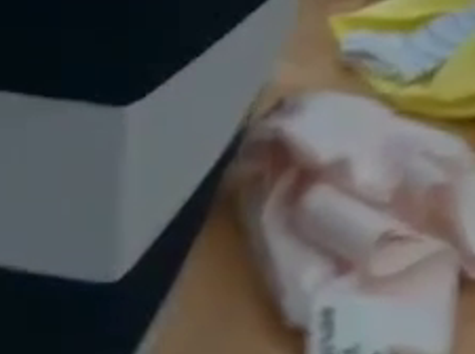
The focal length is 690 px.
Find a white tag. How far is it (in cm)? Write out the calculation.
Position in the image: (345, 348)
Edges: (307, 348), (387, 348)
Apparent span = 387 - 307 = 80 px
True span: about 3.7 cm
Distance = focal length * true span / apparent span = 690 * 3.7 / 80 = 31.9 cm
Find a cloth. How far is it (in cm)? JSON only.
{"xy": [364, 182], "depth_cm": 35.1}
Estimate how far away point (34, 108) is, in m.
0.17
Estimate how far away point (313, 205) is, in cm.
34.5
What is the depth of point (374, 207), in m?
0.35
